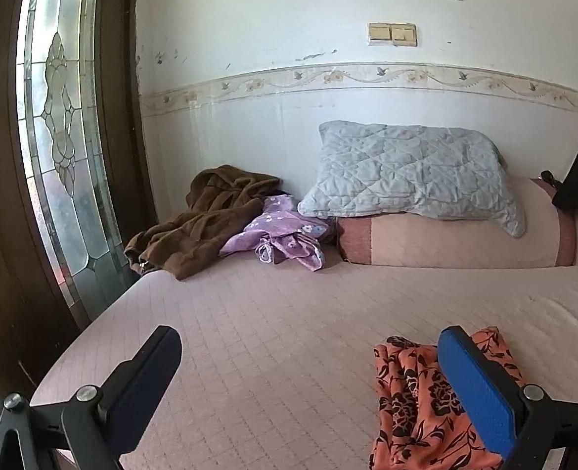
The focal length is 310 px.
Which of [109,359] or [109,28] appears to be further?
[109,28]

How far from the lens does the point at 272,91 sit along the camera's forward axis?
1015mm

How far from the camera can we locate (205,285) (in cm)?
71.8

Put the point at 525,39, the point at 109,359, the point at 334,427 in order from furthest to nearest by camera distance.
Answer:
the point at 525,39 > the point at 109,359 > the point at 334,427

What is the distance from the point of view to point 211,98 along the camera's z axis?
108.9cm

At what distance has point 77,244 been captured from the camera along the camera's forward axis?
2.760 feet

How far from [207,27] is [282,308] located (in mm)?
1093

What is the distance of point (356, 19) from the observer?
0.824 m

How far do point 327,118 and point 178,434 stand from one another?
0.993m

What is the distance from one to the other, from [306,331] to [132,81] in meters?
1.210

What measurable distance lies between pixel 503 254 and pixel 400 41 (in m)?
0.752

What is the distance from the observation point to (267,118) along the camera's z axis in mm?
1058

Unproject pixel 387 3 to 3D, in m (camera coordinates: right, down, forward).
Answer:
(0.320, -0.792, 0.766)

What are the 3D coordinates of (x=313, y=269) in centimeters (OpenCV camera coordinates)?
(6.0, 8.7, 75.2)

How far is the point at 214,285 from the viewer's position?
71.5 cm

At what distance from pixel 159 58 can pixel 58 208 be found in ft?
2.528

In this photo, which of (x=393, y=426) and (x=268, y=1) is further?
(x=268, y=1)

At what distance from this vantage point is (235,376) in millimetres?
447

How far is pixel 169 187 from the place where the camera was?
129.7 centimetres

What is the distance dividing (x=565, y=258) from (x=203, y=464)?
1.029 meters

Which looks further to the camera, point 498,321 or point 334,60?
point 334,60

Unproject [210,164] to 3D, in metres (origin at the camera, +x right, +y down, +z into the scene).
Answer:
(-0.327, -0.288, 1.200)

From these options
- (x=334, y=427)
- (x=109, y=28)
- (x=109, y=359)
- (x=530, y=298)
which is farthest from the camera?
(x=109, y=28)
